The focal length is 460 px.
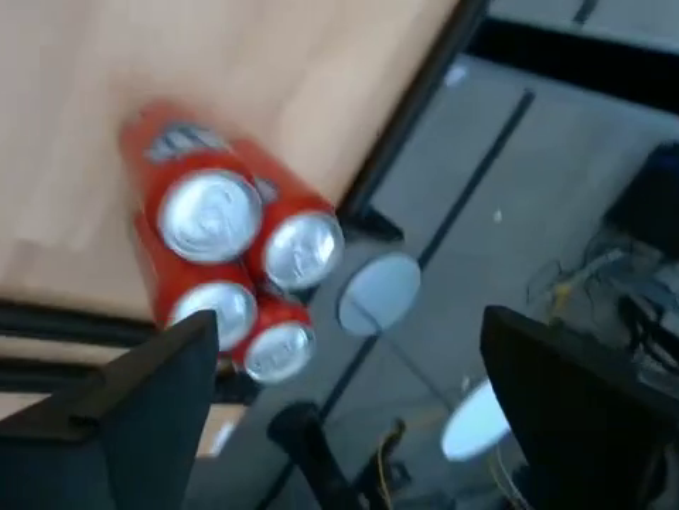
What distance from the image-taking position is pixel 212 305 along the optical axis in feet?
0.96

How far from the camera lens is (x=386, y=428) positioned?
2924mm

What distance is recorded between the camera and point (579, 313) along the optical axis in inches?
135.13

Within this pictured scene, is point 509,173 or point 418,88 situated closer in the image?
point 418,88

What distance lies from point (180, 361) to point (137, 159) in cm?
23.1

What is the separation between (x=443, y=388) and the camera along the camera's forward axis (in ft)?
9.88

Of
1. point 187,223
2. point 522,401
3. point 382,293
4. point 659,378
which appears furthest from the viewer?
point 382,293

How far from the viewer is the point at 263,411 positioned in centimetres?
215.3

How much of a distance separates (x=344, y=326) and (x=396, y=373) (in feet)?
2.31

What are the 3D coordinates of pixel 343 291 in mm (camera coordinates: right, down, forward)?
(10, 152, 1964)

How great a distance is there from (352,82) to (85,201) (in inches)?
9.39

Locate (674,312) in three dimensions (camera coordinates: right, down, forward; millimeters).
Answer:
(2096, 361, 3053)

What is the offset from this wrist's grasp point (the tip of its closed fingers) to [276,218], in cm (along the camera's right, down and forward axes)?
(-4.2, -4.1, 18.0)

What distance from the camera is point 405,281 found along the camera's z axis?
83.39 inches

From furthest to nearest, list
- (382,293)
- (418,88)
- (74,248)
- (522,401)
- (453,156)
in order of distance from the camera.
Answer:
(382,293)
(453,156)
(418,88)
(74,248)
(522,401)

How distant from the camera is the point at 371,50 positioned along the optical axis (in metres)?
0.39

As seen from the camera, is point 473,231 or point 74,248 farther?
point 473,231

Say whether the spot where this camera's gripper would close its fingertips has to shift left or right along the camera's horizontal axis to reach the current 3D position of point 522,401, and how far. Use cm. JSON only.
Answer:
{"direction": "right", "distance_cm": 3.5}

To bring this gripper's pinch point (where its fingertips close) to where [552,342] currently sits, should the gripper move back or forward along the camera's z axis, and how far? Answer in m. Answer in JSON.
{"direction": "back", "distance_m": 0.020}

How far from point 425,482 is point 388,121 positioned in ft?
12.52

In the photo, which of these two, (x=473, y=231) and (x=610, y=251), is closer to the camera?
(x=473, y=231)

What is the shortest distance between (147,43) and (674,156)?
3.14m

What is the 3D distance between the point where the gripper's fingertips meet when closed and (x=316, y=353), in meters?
2.06

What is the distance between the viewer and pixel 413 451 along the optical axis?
3.30 m

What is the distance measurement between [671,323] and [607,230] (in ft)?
3.83

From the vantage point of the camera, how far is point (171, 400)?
0.07 m

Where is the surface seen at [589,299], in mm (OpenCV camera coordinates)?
(1745, 313, 3374)
